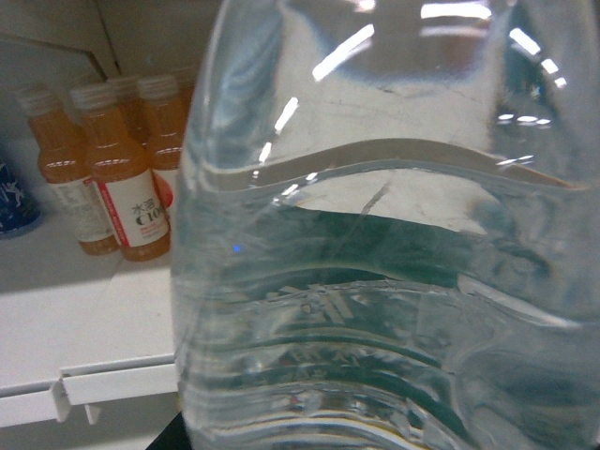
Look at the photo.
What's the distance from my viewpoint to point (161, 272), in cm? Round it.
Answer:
Close to 43 cm.
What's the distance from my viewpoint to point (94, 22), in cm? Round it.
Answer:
Close to 46 cm.
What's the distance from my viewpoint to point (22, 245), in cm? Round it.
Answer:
Close to 52 cm.
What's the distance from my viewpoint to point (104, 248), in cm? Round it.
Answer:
Close to 48 cm.
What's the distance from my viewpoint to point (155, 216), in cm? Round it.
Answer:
Close to 43 cm.
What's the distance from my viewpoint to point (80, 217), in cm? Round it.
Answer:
Close to 45 cm.
